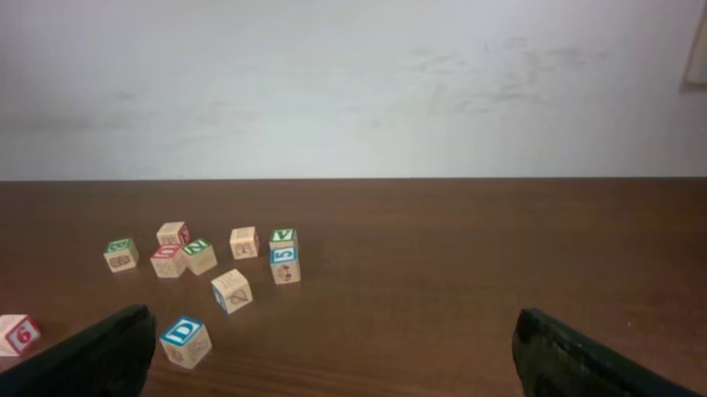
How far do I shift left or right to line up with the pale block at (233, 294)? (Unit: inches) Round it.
left by 4

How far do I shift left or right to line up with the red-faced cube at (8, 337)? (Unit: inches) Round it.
left by 13

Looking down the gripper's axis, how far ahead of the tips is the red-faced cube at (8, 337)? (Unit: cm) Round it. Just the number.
20

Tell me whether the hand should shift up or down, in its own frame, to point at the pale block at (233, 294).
down

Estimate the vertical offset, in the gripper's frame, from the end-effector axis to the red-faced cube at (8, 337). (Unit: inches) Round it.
down by 9

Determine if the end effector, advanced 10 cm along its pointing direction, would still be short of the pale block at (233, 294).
yes

